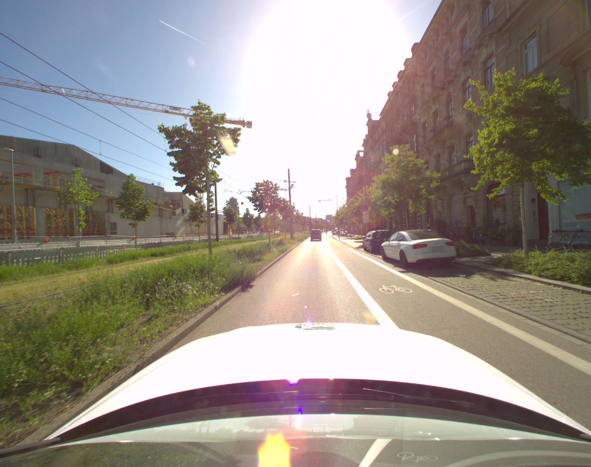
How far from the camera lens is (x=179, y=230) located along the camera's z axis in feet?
176

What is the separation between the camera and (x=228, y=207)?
38283 millimetres

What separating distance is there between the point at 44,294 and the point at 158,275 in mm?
4185

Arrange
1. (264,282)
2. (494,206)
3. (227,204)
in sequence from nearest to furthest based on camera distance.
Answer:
(264,282) < (494,206) < (227,204)

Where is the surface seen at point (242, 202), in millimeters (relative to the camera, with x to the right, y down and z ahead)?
(-7008, -4201, 33744)

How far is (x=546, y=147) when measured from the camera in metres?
6.15

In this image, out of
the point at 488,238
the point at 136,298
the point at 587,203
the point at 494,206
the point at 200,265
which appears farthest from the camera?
the point at 494,206

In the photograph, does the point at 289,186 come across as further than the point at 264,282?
Yes

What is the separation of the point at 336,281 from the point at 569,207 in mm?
11969

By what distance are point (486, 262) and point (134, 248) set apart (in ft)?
69.3

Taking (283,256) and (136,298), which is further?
(283,256)

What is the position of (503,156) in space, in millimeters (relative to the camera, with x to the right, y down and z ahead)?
(6506, -2355, 7171)

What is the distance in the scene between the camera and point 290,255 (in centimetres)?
1538

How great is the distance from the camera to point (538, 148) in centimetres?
684

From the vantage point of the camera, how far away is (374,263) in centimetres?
1086

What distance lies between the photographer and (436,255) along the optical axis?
8593mm

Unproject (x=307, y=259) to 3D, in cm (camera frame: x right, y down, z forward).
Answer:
(71, 138, 1318)

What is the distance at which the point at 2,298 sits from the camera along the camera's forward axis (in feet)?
23.9

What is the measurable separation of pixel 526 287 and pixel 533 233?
10.3 meters

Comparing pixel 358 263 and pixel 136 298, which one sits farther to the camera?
pixel 358 263

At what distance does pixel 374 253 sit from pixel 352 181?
194 ft

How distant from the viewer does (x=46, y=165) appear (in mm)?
30878

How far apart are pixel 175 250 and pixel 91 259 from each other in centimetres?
726
